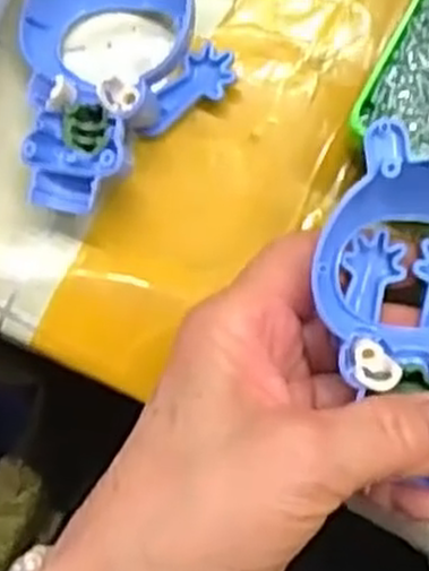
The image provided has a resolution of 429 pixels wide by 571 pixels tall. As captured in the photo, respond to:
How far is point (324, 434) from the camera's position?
22.2cm

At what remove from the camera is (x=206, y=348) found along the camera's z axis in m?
0.241

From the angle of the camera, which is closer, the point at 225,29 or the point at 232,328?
the point at 232,328

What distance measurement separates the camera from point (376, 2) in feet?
0.969

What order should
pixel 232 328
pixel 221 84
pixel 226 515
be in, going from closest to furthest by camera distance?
pixel 226 515 < pixel 232 328 < pixel 221 84

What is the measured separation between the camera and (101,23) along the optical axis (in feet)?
0.989

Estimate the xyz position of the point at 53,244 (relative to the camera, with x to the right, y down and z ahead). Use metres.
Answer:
(-0.056, -0.014, 0.298)

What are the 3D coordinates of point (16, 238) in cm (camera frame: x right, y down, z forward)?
(-6.9, -1.7, 29.9)

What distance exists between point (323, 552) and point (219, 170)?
20.2 cm

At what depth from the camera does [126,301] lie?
0.983 feet

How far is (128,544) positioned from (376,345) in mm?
89

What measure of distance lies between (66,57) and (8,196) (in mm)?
53

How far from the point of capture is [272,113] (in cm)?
29.5

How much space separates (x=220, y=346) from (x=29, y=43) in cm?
12.8

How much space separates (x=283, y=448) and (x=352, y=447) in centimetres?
1.8

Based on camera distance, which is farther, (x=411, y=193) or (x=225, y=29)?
(x=225, y=29)

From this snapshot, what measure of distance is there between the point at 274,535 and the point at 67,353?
11.0cm

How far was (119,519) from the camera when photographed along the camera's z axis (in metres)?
0.222

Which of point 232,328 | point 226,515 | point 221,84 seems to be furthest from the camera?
point 221,84

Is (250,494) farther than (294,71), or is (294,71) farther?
(294,71)

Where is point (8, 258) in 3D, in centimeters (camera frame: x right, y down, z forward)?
(-7.2, -0.9, 29.7)

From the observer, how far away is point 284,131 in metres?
0.294

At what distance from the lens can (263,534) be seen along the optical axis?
0.217 meters
